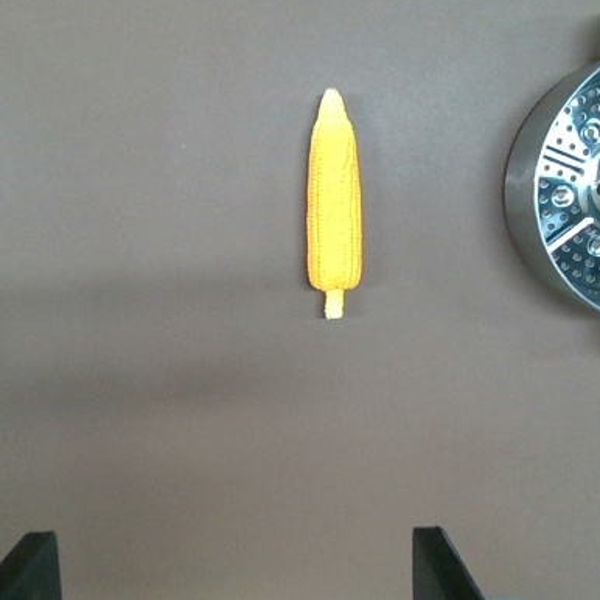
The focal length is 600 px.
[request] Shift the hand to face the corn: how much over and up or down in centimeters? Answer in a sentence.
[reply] It needs 6.5 cm right and 10.7 cm up.
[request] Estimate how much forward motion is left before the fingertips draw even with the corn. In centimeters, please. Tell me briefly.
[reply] Still 39.0 cm.
